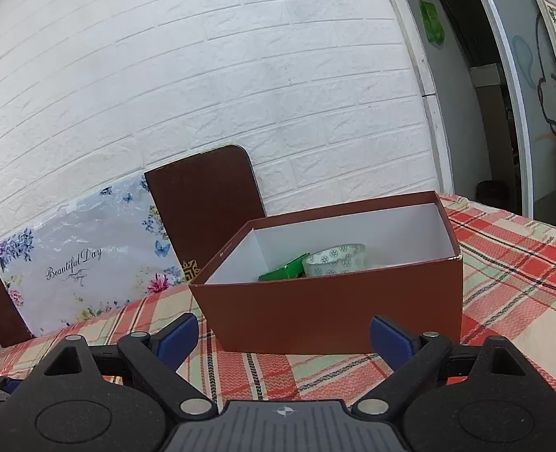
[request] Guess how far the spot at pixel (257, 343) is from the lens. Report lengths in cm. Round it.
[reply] 31 cm
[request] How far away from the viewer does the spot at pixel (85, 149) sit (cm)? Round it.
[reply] 51 cm
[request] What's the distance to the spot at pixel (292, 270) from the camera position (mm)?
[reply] 392 mm
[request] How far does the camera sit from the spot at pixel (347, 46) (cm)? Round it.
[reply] 58 cm
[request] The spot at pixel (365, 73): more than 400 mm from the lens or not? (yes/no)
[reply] Yes
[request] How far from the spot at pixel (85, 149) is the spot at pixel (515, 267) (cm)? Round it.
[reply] 75 cm
